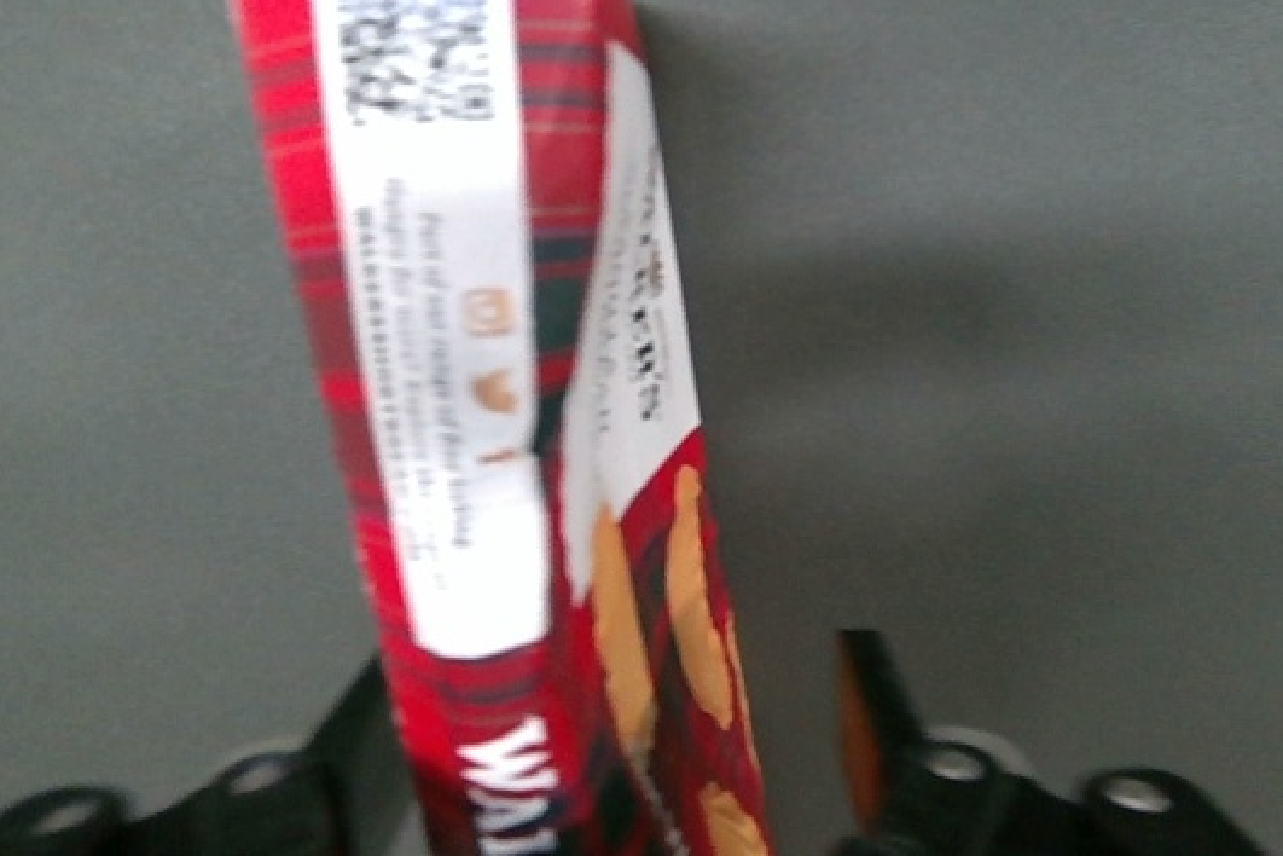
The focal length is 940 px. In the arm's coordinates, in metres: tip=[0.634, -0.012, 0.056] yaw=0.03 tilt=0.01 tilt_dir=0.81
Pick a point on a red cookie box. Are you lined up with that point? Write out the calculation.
Red cookie box: at (532, 465)
Where the gripper would land: (625, 656)
Gap right in the image: about -0.004 m
Gap up in the image: about 0.051 m
Image right, in the arm's axes = (cos(yaw), sin(yaw)) = (cos(0.03), sin(0.03)) = (1.000, 0.030)
Image up, in the arm's axes = (-sin(yaw), cos(yaw)) = (-0.030, 1.000)
Move = gap right * image right + gap up * image up = -0.004 * (1.000, 0.030) + 0.051 * (-0.030, 1.000) = (-0.006, 0.051) m
Goal = tip + move = (0.634, -0.012) + (-0.006, 0.051) = (0.628, 0.039) m
Length of the move = sqrt((-0.006)^2 + 0.051^2) = 0.051 m
Lined up (within 0.02 m)? 0.051 >= 0.02, so no
